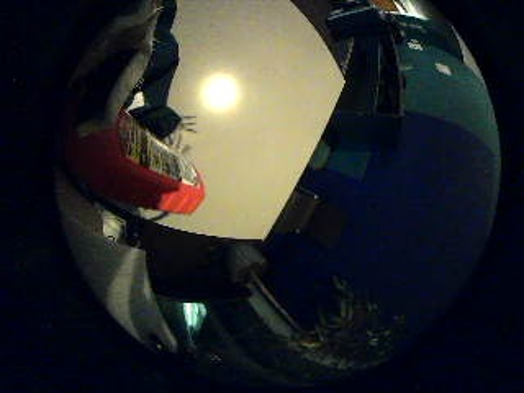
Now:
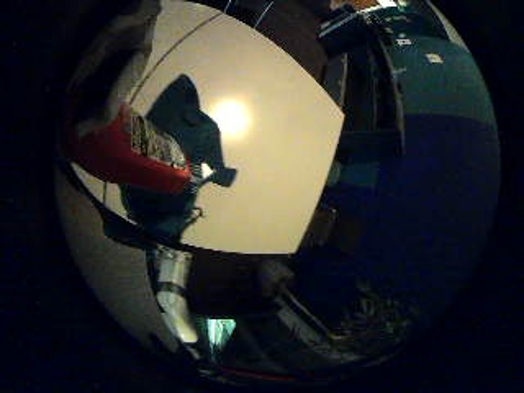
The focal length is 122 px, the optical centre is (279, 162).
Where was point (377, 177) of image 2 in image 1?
[366, 168]
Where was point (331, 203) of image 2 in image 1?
[312, 189]
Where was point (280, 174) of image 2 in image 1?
[251, 121]
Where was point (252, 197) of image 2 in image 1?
[202, 146]
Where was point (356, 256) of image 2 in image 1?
[334, 248]
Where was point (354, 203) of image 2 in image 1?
[338, 192]
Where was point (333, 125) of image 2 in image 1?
[330, 87]
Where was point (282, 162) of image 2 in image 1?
[256, 105]
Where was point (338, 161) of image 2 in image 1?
[326, 144]
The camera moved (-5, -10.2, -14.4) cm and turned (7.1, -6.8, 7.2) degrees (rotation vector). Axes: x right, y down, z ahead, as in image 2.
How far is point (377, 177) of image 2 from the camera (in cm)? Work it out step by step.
Same point in image 1: (366, 168)
Lens distortion: too large to triangulate
Depth by eye ≈ 115.1 cm
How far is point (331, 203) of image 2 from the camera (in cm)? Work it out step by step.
Same point in image 1: (312, 189)
Lens distortion: small
Corrected for the turn = (312, 189) rotated by (-7.1, 6.8, -7.2) degrees = (334, 201)
Parallax in x = 334 - 331 = 3 px, too small to triangulate
Depth by eye ≈ 148.2 cm
